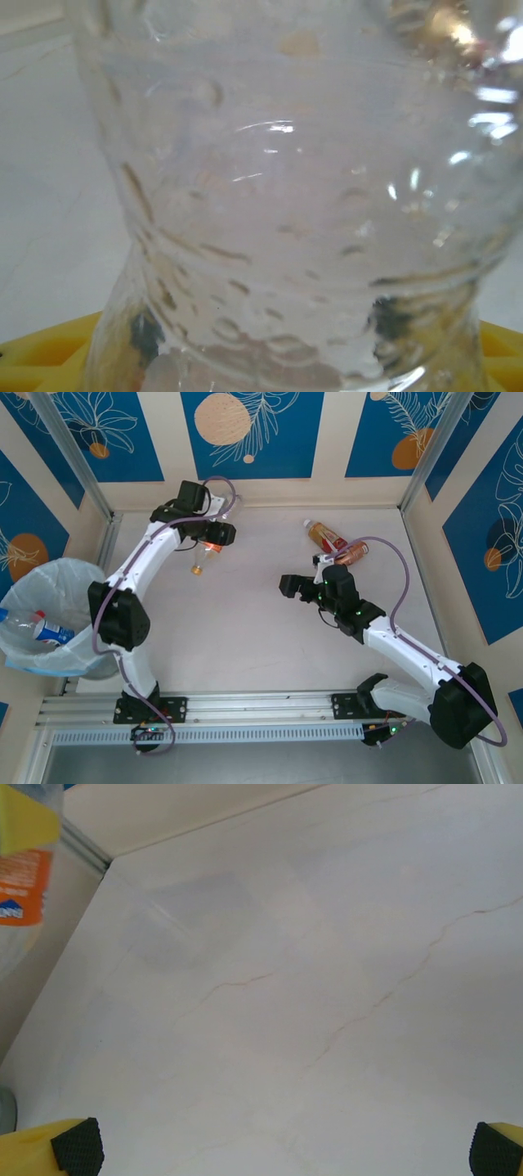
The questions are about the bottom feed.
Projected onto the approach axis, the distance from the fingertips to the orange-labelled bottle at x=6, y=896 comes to 15.7 centimeters.
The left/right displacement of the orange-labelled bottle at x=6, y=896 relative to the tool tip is 16.5 centimeters to the left.
